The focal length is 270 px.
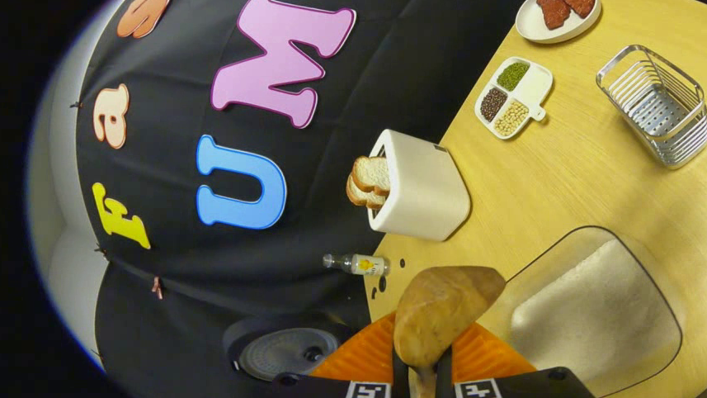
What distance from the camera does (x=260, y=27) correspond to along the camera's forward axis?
50.2 cm

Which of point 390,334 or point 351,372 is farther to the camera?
point 390,334

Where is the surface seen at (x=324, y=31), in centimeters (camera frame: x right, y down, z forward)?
(-9.8, -44.7, 51.7)

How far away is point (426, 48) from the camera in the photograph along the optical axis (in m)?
0.533

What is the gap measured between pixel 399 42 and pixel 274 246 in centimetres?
78.3

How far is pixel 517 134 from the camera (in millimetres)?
355

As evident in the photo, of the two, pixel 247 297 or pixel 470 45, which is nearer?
pixel 470 45

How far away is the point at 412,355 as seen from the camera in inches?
3.39

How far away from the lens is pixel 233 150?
68.7 centimetres

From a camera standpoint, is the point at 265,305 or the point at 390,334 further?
the point at 265,305

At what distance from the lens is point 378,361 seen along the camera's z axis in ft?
0.281

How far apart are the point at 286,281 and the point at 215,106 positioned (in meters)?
0.711

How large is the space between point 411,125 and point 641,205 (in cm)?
57.7

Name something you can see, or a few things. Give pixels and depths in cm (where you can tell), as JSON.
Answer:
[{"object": "cooker lid", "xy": [285, 351]}, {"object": "rice container", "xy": [590, 312], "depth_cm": 16.3}, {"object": "spoon", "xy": [441, 312], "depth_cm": 9.5}, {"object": "small bottle", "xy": [356, 264], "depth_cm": 66.7}, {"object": "wire chopstick holder", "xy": [656, 106]}, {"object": "white toaster", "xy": [418, 189], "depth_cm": 39.4}]

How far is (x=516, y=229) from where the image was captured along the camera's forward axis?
1.048 ft

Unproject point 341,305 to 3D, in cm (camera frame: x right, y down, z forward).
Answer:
(-6.8, 49.0, 101.4)

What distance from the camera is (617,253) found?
15.7 cm

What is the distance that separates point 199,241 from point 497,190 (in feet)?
3.152
